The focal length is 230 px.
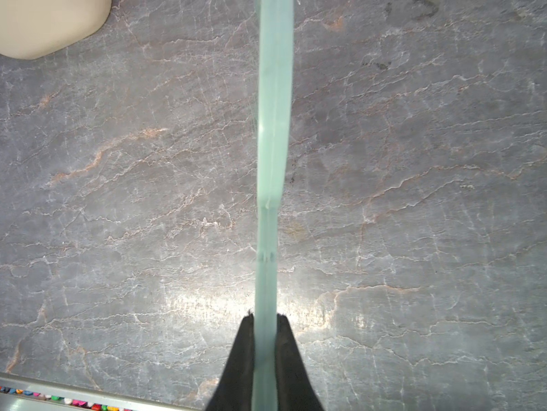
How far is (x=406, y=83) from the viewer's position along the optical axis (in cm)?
23.7

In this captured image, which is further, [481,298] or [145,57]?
[145,57]

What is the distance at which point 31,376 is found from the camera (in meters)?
0.291

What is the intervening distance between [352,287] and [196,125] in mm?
240

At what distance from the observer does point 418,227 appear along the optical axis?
235 mm

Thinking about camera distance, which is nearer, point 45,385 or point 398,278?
point 398,278

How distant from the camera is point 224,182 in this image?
0.260m

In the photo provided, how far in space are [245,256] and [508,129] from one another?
11.09 inches

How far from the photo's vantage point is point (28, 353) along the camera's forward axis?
11.49 inches

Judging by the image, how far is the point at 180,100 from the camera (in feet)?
0.877

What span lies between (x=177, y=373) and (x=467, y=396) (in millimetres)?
295

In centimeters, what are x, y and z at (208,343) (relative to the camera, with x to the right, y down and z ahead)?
(-7.4, 14.5, 26.1)

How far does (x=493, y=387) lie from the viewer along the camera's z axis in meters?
0.228

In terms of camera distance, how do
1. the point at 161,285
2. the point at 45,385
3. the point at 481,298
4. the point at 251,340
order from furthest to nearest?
the point at 45,385 → the point at 161,285 → the point at 481,298 → the point at 251,340

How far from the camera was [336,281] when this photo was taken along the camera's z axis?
0.244 metres

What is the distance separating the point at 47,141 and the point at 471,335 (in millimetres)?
529

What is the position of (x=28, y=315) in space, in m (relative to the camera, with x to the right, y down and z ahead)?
(-0.324, 0.136, 0.292)
